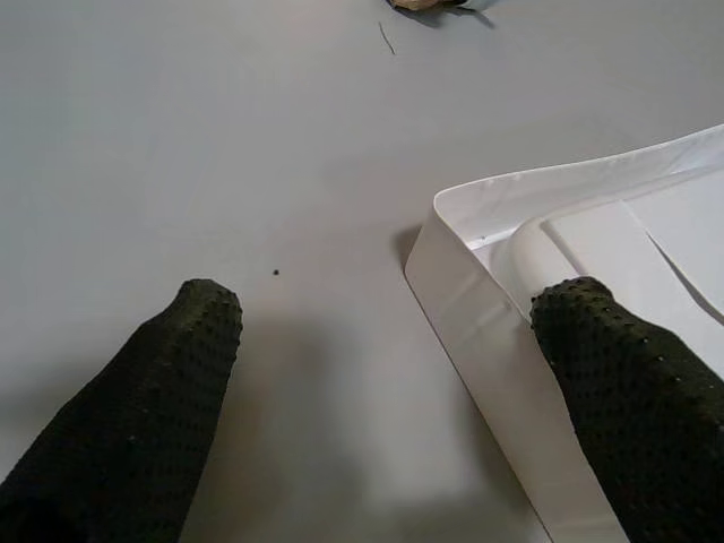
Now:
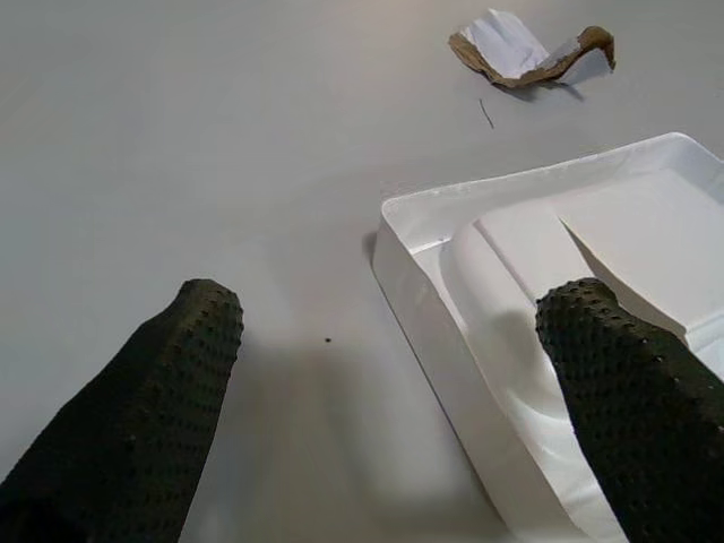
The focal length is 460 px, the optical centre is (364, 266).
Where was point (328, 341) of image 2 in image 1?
hidden
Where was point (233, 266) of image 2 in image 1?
[47, 225]
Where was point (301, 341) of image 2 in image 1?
[139, 313]
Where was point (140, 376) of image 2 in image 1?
on the gripper
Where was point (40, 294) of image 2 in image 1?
out of view
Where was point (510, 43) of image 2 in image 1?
out of view
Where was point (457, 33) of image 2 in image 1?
out of view
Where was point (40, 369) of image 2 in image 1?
out of view
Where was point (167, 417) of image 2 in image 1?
on the gripper
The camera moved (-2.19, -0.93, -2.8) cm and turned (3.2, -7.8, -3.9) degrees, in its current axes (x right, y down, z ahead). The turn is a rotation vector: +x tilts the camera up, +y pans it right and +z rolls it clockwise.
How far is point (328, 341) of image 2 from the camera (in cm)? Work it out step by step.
Match in image 1: hidden, so can't triangulate
Depth ≈ 15.6 cm
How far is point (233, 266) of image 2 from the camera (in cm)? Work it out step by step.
Match in image 1: (47, 225)
Lens distortion: small
Corrected for the turn = (47, 225) rotated by (-3.2, 7.8, 3.9) degrees = (135, 235)
Disparity in x = 135 - 233 = -98 px
Pixels from centre = 135 - 364 = -229 px
Depth = (focal length × move right - pixels from centre × move ahead) / disparity = (460 × (-2.19) - (-229) × (-2.8)) / (-98) = (-1007.4 - 641.2) / (-98) = -1648.6 / (-98) = 16.8 cm
